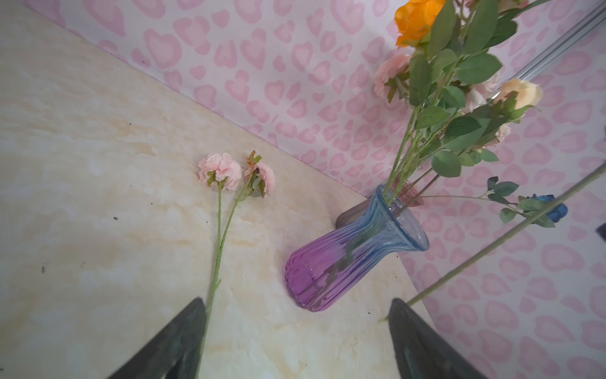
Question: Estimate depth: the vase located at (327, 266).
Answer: Approx. 33.2 centimetres

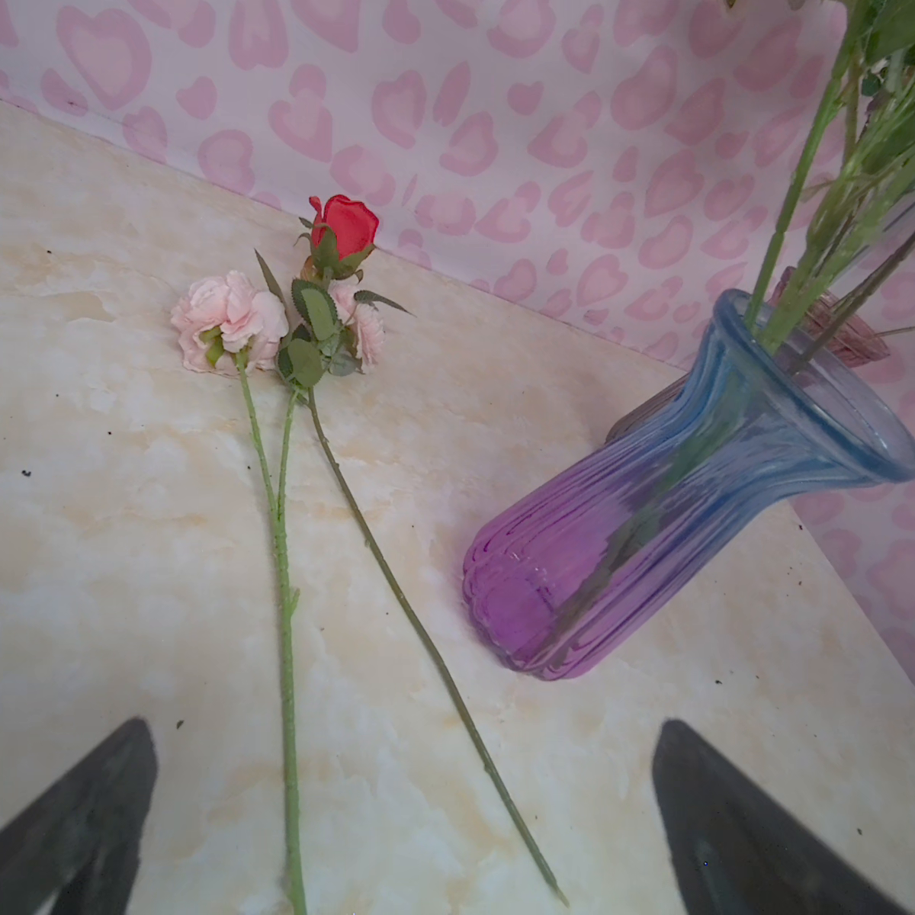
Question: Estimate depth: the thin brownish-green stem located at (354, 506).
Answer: Approx. 34.7 centimetres

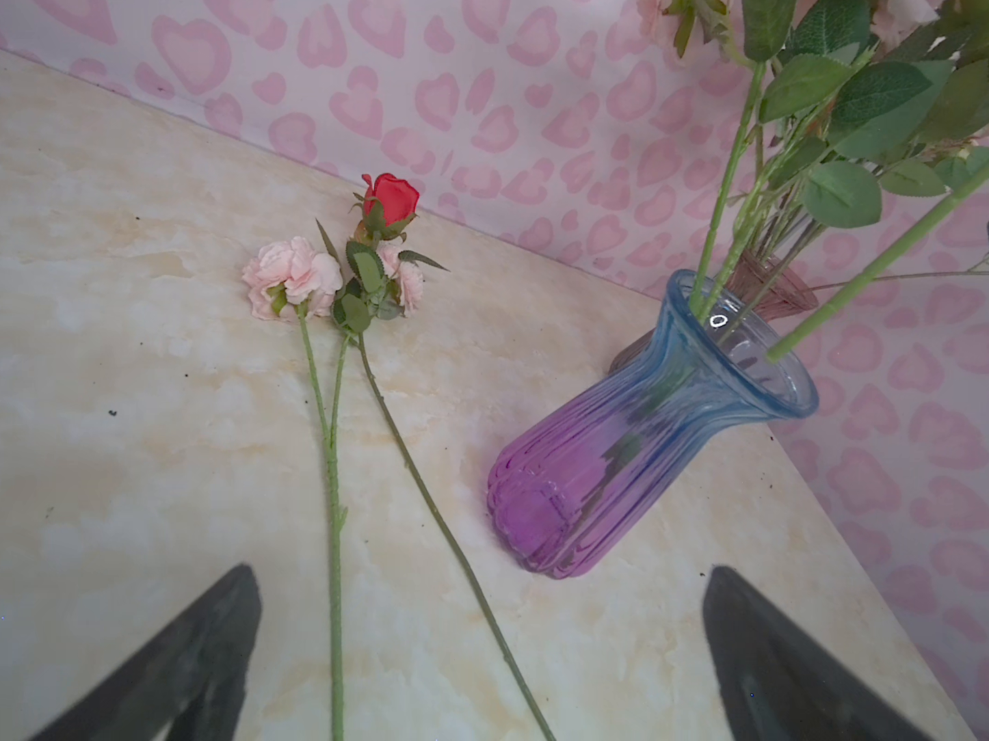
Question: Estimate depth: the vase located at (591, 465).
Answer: Approx. 30.3 centimetres

